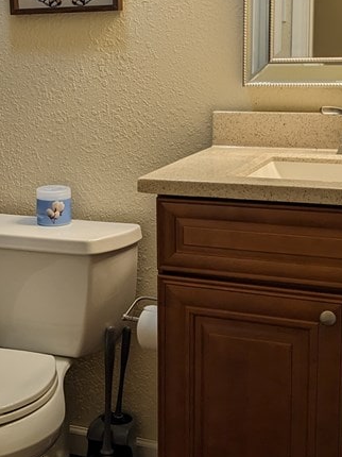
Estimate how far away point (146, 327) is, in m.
1.85
